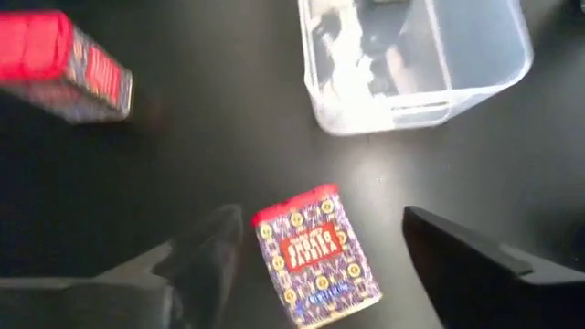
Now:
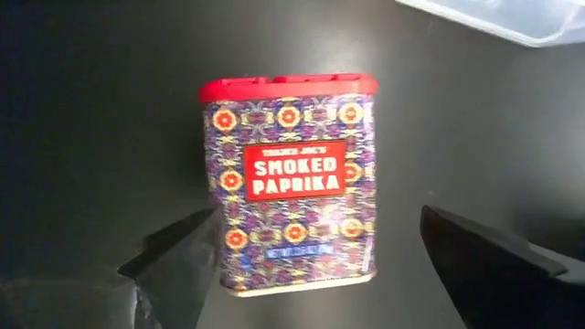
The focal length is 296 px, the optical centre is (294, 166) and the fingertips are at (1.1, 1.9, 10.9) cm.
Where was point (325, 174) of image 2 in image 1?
[327, 243]
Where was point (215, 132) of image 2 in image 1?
[263, 239]
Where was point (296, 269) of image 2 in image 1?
[330, 305]
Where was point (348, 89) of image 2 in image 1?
[322, 194]
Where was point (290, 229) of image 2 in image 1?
[318, 281]
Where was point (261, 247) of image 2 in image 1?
[306, 297]
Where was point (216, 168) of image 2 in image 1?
[269, 259]
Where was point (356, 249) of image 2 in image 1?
[361, 282]
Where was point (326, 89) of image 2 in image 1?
[311, 198]
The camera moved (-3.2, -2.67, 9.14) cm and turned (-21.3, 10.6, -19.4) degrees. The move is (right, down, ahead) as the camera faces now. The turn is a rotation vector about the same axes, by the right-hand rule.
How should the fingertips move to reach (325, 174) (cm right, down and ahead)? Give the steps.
Match in image 1: (327, 243)
Lens distortion: small
Corrected for the turn = (327, 243) rotated by (21.3, -10.6, 19.4) degrees = (264, 130)
Parallax in x = 264 - 325 = -61 px
Pixels from centre = 264 - 294 = -30 px
Depth = (focal length · move right - pixels from centre · move ahead) / parallax = (296 · (-3.2) - (-30) · 9.14) / (-61) = (-947.2 - (-274.2)) / (-61) = -673 / (-61) = 11.0 cm
Right of the camera = (x - centre x) · depth / focal length = (325 - 294) · 11.0 / 296 = 1.2 cm
Down from the camera = (y - centre y) · depth / focal length = (174 - 166) · 11.0 / 296 = 0.3 cm
Offset = (right, down, depth) - fingertips = (1.2, 0.3, 11.0) - (1.1, 1.9, 10.9) = (0.1, -1.6, 0.1) cm
Is that point where the fingertips would close? maybe
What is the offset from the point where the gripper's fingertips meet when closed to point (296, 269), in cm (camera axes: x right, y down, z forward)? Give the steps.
Match in image 1: (330, 305)
Lens distortion: small
Corrected for the turn = (330, 305) rotated by (21.3, -10.6, 19.4) degrees = (248, 183)
Parallax in y = 183 - 269 = -86 px
Pixels from centre = 183 - 166 = 17 px
Depth = (focal length · move down - pixels from centre · move ahead) / parallax = (296 · (-2.67) - 17 · 9.14) / (-86) = (-790.32 - 155.38) / (-86) = -945.7 / (-86) = 11.0 cm
Right of the camera = (x - centre x) · depth / focal length = (296 - 294) · 11.0 / 296 = 0.1 cm
Down from the camera = (y - centre y) · depth / focal length = (269 - 166) · 11.0 / 296 = 3.8 cm
Offset = (right, down, depth) - fingertips = (0.1, 3.8, 11.0) - (1.1, 1.9, 10.9) = (-1.0, 1.9, 0.1) cm
Is that point where the fingertips would close? no
